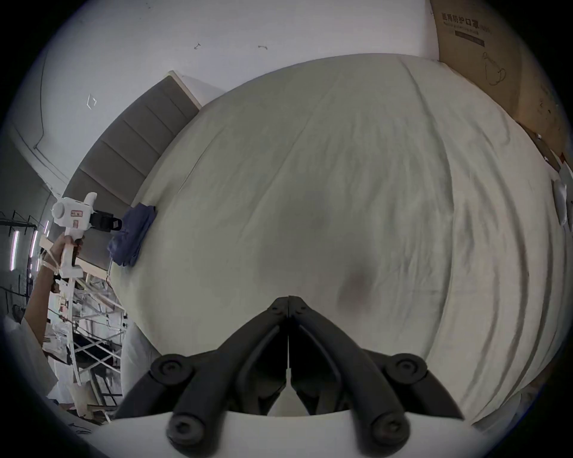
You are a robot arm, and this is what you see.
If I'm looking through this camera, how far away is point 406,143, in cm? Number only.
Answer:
17.1
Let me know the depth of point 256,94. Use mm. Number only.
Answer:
476
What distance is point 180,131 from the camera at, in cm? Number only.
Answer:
73.6
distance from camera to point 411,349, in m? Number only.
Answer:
0.089
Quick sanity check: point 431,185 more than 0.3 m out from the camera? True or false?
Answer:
False.
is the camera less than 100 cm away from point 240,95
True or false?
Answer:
True.
